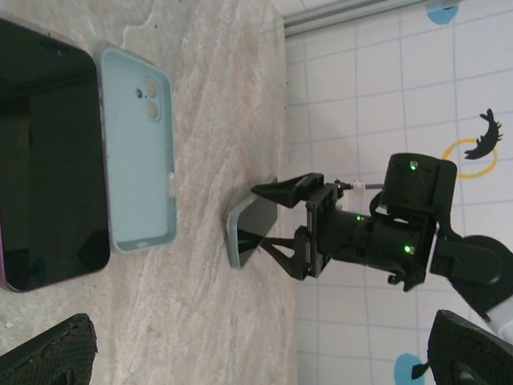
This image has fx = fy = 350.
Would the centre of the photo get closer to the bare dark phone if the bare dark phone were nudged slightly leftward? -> no
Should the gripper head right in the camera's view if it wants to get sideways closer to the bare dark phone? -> no
